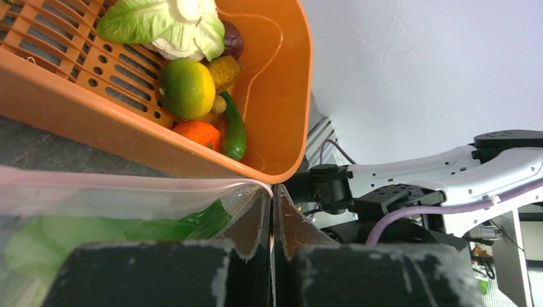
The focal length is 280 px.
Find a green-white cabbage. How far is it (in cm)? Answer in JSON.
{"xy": [176, 25], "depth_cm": 30.8}
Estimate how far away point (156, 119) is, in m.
0.346
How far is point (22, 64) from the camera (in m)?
0.133
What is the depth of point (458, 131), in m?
0.669
